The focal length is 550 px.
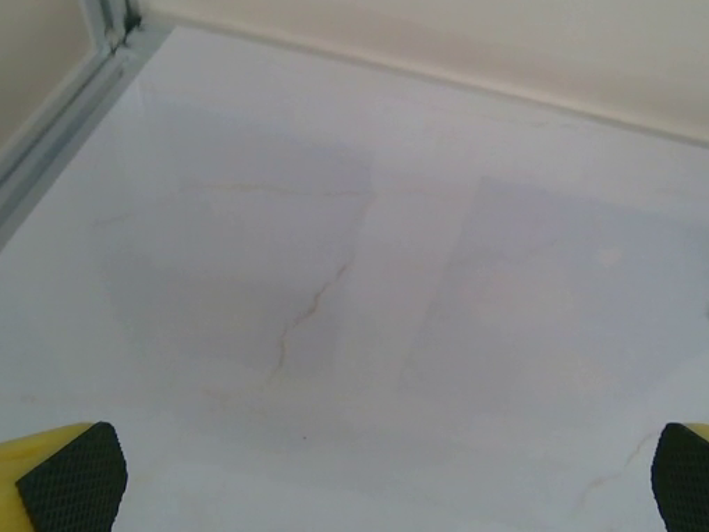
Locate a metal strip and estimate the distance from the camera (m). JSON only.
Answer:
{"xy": [17, 177], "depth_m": 0.406}

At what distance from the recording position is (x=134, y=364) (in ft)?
1.01

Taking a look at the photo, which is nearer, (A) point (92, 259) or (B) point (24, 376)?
(B) point (24, 376)

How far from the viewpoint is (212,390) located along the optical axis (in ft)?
1.00

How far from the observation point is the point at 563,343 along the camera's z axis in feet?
1.14

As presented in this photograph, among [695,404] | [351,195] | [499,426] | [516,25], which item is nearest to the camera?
[499,426]

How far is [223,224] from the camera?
0.37m

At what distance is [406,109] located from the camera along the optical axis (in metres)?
0.47

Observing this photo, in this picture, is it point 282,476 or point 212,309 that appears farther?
point 212,309

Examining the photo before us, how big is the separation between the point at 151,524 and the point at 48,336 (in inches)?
4.80

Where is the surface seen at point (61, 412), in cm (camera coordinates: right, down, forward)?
(-15.0, 7.5, 28.8)

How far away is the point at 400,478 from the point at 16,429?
195mm

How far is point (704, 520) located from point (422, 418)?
232 millimetres

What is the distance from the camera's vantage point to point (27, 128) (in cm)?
44.8

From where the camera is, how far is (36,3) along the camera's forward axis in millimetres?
437

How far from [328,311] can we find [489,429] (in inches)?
4.62

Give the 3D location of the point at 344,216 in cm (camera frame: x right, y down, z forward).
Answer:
(-0.7, -3.5, 38.9)

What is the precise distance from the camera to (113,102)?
439mm
